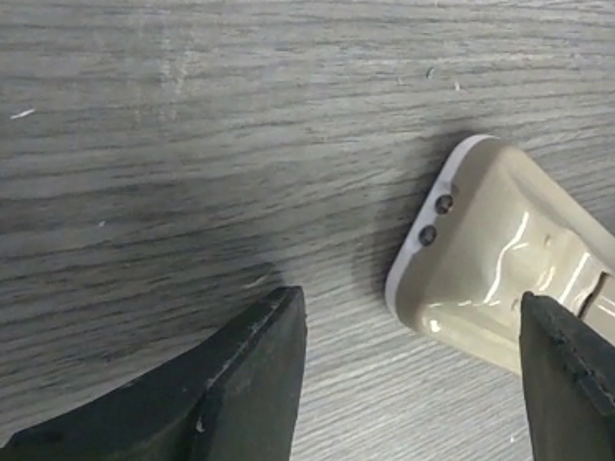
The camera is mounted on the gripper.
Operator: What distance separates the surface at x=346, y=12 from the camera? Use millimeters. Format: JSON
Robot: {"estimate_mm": 138}
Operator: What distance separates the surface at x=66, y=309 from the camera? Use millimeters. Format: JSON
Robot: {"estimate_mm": 127}
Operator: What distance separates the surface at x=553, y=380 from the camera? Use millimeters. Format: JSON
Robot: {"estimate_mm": 104}
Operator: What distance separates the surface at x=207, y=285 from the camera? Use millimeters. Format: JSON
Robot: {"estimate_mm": 141}
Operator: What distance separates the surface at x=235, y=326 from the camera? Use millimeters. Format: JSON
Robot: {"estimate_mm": 125}
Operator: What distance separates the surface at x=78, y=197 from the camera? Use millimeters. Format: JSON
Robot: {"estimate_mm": 121}
